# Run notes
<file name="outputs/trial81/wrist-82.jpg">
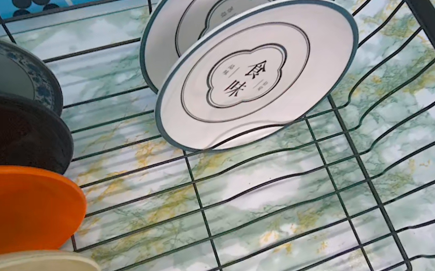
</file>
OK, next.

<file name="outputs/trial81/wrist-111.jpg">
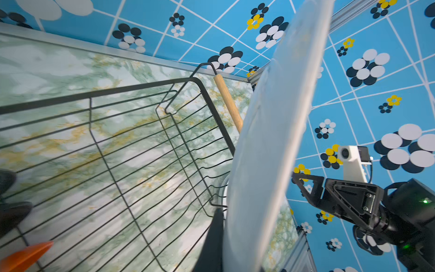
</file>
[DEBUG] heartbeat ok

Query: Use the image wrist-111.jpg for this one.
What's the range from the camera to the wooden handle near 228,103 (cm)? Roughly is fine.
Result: The camera's distance to the wooden handle near 228,103 comes out to 31cm.
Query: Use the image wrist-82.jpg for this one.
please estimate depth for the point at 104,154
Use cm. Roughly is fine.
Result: Along the camera's viewing axis, the point at 104,154 is 37cm out.
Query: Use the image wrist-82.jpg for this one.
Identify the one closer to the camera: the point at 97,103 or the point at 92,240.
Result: The point at 97,103 and the point at 92,240 differ in depth, and the closer of them is the point at 92,240.
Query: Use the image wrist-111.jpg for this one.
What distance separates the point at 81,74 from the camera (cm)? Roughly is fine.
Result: The distance from the camera to the point at 81,74 is 34cm.
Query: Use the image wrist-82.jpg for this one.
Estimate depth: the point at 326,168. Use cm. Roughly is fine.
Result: As far as I can tell, the point at 326,168 is 38cm from the camera.
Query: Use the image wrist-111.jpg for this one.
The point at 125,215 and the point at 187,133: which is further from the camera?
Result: Of the two, the point at 125,215 and the point at 187,133, the farther is the point at 187,133.
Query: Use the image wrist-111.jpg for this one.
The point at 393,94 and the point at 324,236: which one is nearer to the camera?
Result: Looking at the point at 393,94 and the point at 324,236, what sits nearer the lens is the point at 393,94.
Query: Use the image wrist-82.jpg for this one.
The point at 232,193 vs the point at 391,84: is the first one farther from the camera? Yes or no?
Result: No
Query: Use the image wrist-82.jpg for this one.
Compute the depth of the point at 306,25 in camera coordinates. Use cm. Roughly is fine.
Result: The camera's distance to the point at 306,25 comes out to 28cm.
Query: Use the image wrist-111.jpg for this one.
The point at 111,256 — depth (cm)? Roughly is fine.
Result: The camera sees the point at 111,256 at a depth of 31cm.
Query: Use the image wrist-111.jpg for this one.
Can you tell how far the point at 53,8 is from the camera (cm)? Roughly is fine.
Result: The image puts the point at 53,8 at a depth of 31cm.
